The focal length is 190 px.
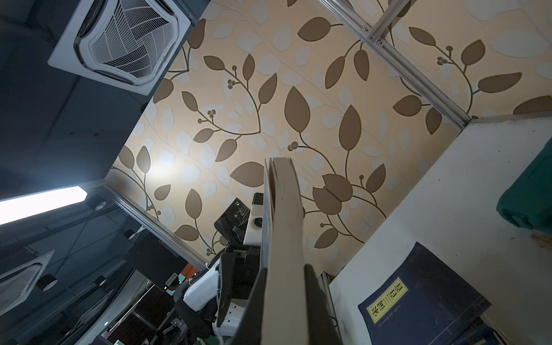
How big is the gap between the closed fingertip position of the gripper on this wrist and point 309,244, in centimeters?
74.9

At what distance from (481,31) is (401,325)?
60.4 cm

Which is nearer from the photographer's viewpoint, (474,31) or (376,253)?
(474,31)

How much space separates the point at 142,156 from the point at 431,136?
43.77 inches

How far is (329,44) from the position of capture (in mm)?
675

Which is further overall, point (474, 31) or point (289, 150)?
point (289, 150)

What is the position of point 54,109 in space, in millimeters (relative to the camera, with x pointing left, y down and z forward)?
(2328, -567, 1984)

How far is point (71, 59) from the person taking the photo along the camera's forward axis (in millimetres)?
1355

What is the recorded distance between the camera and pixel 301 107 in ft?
2.34

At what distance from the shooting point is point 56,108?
199.3 centimetres

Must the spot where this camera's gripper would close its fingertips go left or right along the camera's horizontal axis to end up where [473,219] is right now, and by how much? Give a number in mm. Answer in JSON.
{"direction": "right", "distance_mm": 425}

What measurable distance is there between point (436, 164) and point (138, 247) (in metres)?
1.22

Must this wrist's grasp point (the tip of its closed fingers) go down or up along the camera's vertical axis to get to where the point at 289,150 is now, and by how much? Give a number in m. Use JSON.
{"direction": "up", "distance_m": 0.116}

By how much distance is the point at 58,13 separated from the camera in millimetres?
1261

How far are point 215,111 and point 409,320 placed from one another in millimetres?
766

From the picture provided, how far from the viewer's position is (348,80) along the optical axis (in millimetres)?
689

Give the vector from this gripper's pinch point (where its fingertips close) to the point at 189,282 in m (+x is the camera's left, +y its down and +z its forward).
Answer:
(0.214, 0.198, 0.358)

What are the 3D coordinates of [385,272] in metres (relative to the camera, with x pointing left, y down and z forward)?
(-0.295, 0.272, 0.542)

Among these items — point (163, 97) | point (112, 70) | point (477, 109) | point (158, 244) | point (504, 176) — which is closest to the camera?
point (504, 176)

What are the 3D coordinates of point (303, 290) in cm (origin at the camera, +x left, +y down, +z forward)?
(-0.9, 4.3, 7.3)

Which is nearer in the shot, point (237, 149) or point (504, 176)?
point (504, 176)

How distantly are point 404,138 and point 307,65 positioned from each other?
0.43m

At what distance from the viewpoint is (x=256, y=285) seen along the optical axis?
0.08 meters

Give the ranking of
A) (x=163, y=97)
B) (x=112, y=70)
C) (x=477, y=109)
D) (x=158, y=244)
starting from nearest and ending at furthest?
1. (x=477, y=109)
2. (x=163, y=97)
3. (x=158, y=244)
4. (x=112, y=70)

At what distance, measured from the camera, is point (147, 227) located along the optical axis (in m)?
0.81

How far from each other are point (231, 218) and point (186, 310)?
0.806 ft

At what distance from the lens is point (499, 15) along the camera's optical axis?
389 mm
